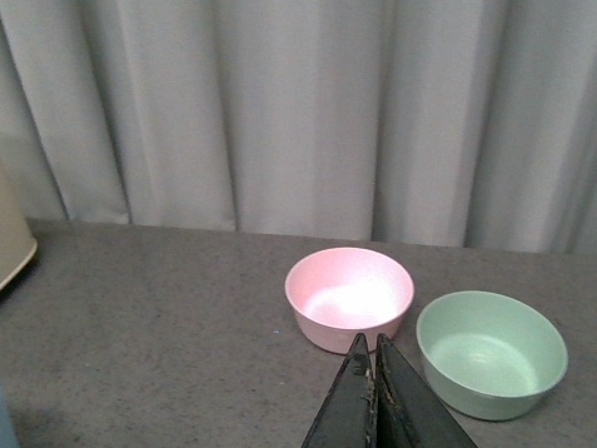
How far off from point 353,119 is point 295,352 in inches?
9.77

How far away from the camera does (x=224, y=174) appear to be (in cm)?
59.8

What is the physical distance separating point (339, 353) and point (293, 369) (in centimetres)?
4.6

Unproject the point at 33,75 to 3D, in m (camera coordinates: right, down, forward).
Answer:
(-0.278, -0.156, 0.534)

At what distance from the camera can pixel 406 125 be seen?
552 millimetres

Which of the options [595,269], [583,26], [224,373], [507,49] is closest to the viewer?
[224,373]

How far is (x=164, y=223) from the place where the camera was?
25.45 inches

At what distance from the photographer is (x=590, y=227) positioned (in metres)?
0.613

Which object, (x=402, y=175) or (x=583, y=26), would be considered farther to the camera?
(x=402, y=175)

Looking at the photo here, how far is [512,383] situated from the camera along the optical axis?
41.1 cm

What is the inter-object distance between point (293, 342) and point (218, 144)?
0.800ft

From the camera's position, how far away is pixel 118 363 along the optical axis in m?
0.452

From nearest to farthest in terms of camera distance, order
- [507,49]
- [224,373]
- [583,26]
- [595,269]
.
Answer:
[224,373]
[583,26]
[507,49]
[595,269]

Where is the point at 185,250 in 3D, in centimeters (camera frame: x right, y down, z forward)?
(-13.5, 3.3, 60.5)

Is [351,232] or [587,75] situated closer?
[587,75]

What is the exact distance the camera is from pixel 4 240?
1.730 ft

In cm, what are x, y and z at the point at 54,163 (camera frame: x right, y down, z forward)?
(-29.3, -7.3, 61.0)

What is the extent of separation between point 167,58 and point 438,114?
285 mm

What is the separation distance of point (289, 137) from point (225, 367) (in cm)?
25.5

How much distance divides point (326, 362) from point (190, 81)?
315 millimetres

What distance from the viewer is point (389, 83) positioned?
53.7 cm

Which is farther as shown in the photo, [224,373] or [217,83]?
[217,83]

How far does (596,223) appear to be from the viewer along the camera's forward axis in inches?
23.89
